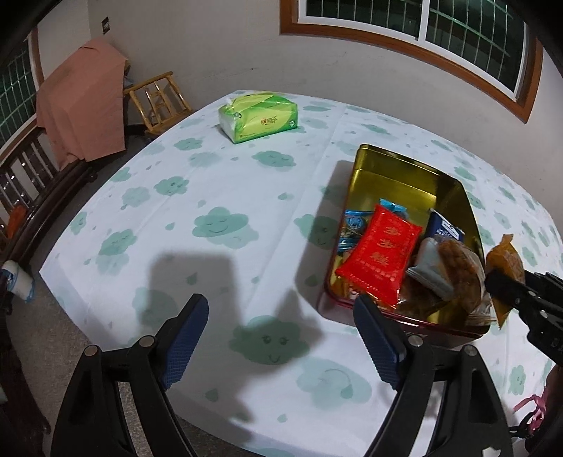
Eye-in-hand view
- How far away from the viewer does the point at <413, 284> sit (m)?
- It's 0.174 meters away.
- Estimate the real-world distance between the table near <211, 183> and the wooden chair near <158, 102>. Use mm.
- Just about 1528 millimeters.
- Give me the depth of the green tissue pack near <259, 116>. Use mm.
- That's 344 millimeters.
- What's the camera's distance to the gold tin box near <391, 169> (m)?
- 0.285 meters, roughly.
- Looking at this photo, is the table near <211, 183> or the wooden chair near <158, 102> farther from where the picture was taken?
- Probably the wooden chair.
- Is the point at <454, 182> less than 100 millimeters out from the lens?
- No.
